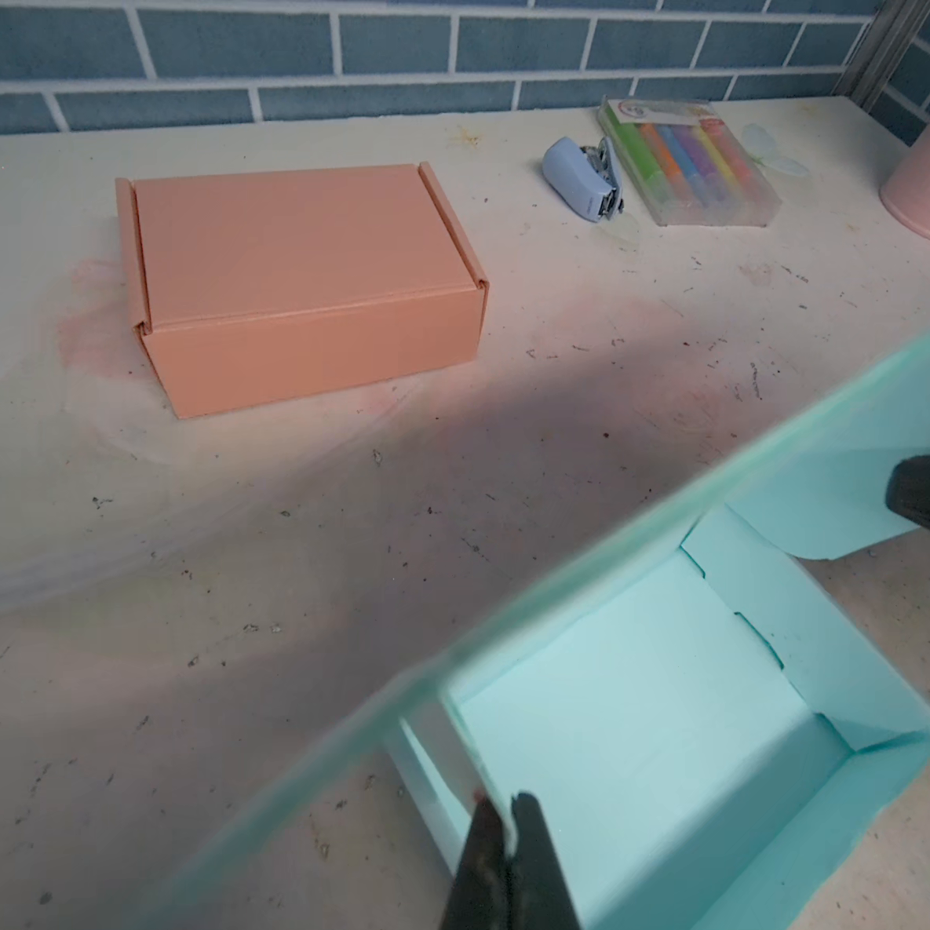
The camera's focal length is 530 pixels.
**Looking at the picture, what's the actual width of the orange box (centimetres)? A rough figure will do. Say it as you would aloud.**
fifteen centimetres

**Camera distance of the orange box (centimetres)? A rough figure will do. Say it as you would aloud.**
twenty-four centimetres

